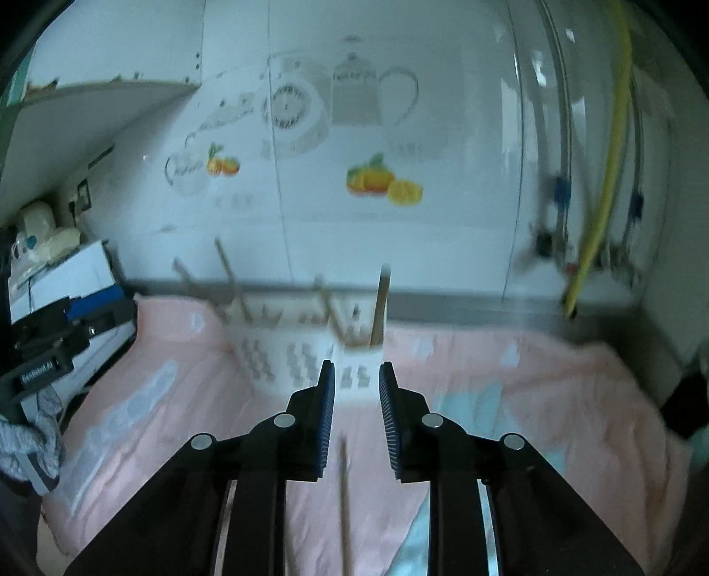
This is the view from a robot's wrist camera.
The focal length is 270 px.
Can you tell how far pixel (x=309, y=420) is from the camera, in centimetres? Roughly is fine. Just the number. 8
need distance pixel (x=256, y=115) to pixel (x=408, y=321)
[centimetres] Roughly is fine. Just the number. 38
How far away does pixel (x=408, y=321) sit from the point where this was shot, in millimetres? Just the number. 398
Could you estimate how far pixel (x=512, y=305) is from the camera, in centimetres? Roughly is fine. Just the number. 36
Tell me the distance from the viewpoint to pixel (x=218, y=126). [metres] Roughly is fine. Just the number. 0.31
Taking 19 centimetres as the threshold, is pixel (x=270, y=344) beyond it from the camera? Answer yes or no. Yes
